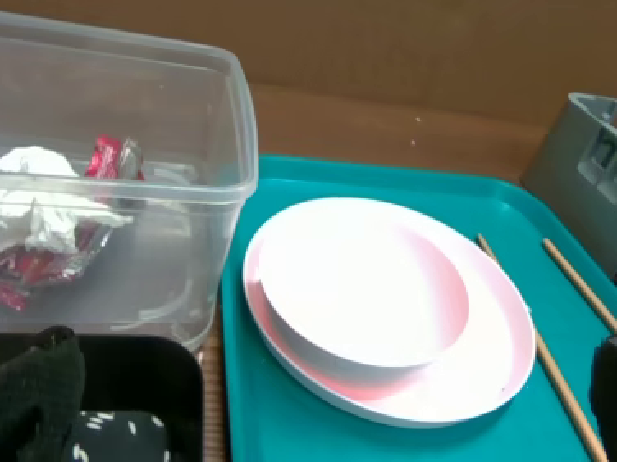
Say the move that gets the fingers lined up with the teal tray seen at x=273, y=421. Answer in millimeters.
32 to the left / 155 down
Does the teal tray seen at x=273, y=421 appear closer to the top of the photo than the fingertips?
no
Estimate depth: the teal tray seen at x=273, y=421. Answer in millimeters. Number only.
261
